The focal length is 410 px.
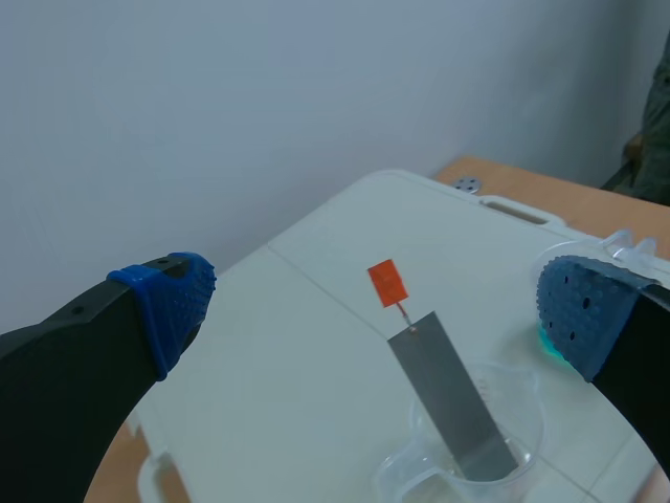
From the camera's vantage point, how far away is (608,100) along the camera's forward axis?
4.639 ft

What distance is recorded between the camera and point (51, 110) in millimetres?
545

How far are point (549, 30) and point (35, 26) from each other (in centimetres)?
113.0

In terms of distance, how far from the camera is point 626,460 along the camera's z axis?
1.061ft

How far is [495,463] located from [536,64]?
3.644ft

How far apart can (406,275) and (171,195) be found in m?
0.41

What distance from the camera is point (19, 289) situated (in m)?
0.60

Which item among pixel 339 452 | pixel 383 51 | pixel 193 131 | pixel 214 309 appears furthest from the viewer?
pixel 383 51

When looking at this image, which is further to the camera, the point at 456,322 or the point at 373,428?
the point at 456,322

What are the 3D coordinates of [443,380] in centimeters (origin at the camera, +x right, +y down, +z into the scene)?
(8.2, 9.5, 32.0)

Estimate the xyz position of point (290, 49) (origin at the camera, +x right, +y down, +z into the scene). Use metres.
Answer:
(-0.082, -0.359, 0.700)

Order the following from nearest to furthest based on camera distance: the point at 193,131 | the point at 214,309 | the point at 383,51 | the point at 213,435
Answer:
the point at 213,435 < the point at 214,309 < the point at 193,131 < the point at 383,51

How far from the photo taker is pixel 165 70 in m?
0.61

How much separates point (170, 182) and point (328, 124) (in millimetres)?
321

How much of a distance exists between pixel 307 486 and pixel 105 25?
0.62 m

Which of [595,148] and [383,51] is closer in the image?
[383,51]

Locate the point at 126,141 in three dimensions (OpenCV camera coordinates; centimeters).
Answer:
(-31.8, -17.6, 61.3)

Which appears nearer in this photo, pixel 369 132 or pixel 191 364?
pixel 191 364

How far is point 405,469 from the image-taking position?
0.36 meters

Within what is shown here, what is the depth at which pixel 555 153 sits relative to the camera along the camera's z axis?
1.35 m

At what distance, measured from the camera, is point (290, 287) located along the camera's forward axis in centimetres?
59.0

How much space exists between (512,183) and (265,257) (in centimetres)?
67.0

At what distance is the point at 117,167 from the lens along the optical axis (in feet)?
2.03
